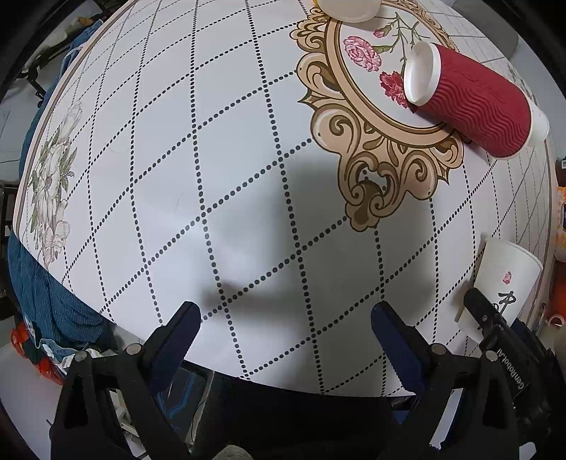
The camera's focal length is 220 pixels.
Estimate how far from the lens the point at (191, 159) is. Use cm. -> 13.5 cm
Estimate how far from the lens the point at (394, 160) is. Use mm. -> 142 mm
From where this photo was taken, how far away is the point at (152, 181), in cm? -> 13.4 cm
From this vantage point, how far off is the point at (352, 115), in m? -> 0.138 m
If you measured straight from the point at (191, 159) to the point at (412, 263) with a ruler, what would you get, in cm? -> 18.1 cm
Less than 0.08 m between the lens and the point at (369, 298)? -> No
